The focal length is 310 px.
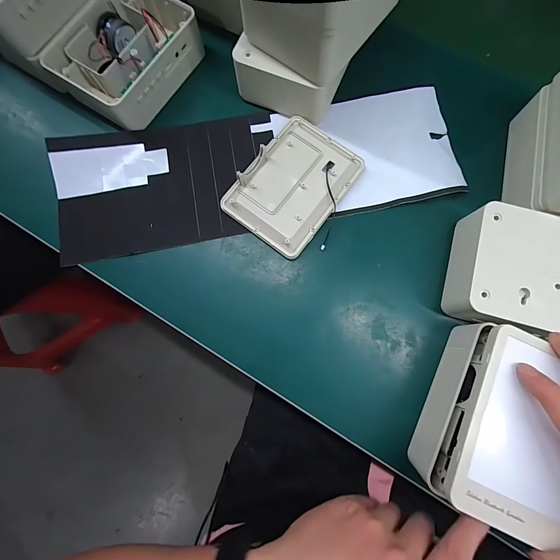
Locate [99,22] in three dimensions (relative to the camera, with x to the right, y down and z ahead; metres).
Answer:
(-0.197, -0.283, 0.335)

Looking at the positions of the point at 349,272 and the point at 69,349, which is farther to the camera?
the point at 69,349

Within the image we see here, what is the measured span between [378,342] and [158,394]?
114.9cm

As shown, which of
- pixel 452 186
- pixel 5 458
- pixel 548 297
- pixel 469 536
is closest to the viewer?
pixel 469 536

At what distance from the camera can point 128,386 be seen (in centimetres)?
117.2

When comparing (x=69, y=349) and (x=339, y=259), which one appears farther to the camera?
(x=69, y=349)

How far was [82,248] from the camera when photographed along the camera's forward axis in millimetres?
333

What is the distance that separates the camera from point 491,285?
0.833 ft

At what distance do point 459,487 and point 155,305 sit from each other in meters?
0.296

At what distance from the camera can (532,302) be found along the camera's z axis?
24.9 cm

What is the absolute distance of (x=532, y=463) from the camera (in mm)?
222

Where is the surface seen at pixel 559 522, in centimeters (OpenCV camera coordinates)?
(19.3, 16.7, 21.3)

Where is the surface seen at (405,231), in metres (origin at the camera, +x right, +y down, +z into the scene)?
(0.133, -0.052, 0.318)

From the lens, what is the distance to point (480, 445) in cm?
23.8

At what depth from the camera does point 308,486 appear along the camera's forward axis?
0.372 meters

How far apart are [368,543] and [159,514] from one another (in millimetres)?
1017

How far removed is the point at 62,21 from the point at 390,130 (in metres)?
0.362

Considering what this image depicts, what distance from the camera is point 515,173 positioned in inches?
12.02

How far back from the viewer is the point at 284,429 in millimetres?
409

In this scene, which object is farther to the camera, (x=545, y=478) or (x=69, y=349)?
(x=69, y=349)

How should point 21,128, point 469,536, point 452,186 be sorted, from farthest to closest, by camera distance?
1. point 21,128
2. point 452,186
3. point 469,536

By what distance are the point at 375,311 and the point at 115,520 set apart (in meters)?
1.286

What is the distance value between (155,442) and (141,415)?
0.396 ft
